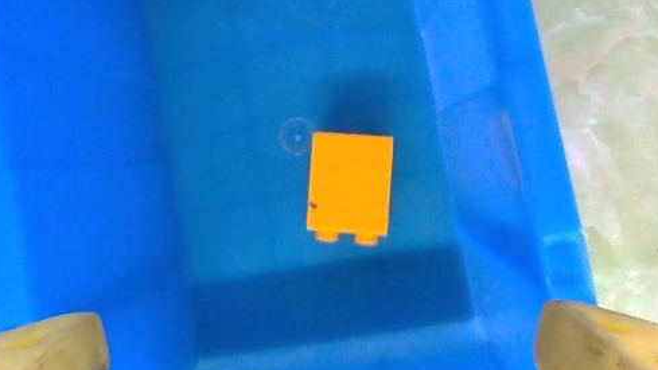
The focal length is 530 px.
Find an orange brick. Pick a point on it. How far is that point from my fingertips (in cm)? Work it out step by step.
Where the fingertips would meet: at (320, 332), depth ≈ 9.3 cm
Orange brick: at (347, 187), depth ≈ 20.4 cm
Forward = object depth − fingertip depth = 20.4 − 9.3 = 11.1 cm
Right of the fingertips ≈ 1.3 cm
Down from the fingertips ≈ -1.3 cm
Distance = √(forward² + right² + down²) = √(11.1² + 1.3² + (-1.3)²) = 11.3 cm
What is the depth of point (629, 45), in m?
0.230
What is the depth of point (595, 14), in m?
0.232
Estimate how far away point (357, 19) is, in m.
0.240
